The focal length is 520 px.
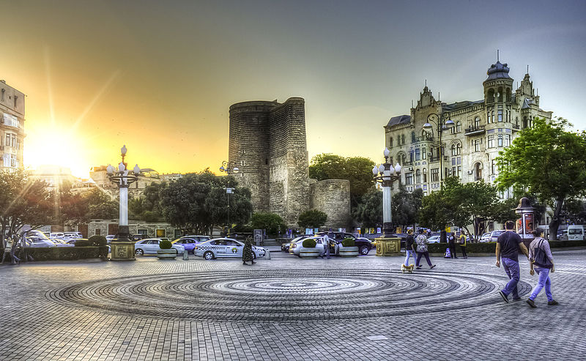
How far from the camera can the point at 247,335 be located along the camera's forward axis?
909cm

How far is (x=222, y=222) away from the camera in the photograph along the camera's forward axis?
57.9m

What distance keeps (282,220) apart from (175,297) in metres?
55.3

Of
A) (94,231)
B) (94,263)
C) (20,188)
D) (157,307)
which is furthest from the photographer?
(94,231)

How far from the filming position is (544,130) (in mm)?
39125

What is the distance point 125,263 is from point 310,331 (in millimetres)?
19409

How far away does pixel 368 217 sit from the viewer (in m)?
72.1

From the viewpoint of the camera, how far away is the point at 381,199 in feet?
235

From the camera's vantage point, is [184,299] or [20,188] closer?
[184,299]

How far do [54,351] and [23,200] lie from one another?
107 ft

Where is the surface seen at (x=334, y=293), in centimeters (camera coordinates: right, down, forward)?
(114, 311, 1426)

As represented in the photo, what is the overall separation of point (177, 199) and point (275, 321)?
4729cm

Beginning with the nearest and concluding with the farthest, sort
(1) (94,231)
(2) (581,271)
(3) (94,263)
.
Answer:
(2) (581,271)
(3) (94,263)
(1) (94,231)

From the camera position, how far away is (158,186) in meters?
71.9

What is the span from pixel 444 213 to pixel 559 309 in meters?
44.1

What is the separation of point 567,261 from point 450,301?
1592 centimetres

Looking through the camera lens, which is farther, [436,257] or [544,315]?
[436,257]

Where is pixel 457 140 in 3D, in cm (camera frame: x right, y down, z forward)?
(2513, -605, 7912)

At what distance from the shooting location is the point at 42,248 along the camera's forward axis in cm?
2848

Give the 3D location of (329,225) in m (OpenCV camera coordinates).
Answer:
(5.39, 6.75, 77.00)

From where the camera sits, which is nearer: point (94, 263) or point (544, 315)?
point (544, 315)

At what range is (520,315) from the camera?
10.3 metres

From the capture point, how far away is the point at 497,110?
237 feet
